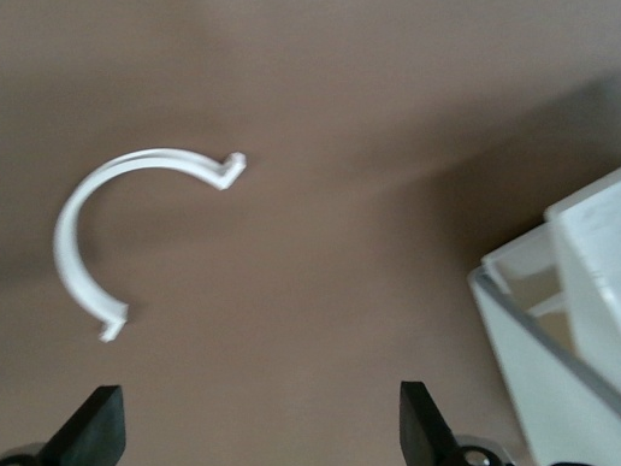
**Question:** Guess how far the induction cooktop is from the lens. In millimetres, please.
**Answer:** The camera can't see the induction cooktop from here.

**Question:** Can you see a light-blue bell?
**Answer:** Nope.

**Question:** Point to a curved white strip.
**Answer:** <66, 236>

